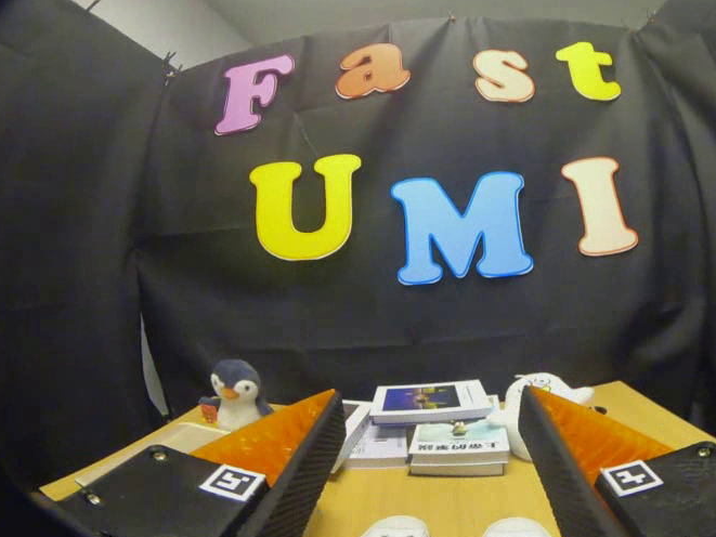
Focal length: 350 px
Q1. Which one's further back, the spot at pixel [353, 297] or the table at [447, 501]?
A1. the spot at pixel [353, 297]

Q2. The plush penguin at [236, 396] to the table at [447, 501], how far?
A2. 17.4 inches

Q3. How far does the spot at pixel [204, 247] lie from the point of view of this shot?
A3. 42.1 inches

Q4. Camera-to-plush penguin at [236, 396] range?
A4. 25.1 inches

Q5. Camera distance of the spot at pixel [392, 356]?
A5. 37.4 inches

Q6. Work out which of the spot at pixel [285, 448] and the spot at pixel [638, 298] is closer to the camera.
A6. the spot at pixel [285, 448]

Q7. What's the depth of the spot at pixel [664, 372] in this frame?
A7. 26.2 inches

